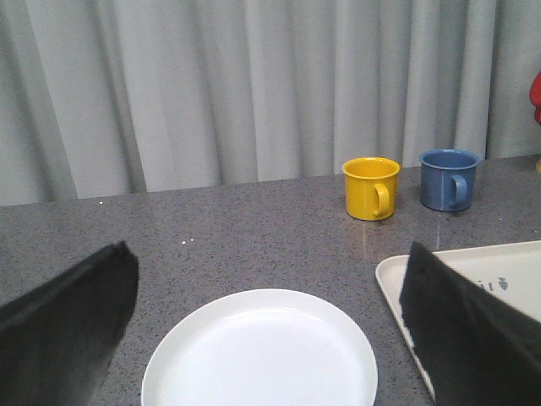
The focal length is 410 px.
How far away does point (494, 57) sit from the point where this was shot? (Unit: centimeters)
~68.6 centimeters

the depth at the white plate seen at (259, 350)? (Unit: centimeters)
~38.0 centimeters

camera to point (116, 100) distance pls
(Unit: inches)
~27.1 inches

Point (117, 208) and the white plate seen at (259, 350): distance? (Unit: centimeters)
~40.7 centimeters

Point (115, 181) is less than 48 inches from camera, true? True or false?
true

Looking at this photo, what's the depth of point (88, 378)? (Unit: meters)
~0.083 meters

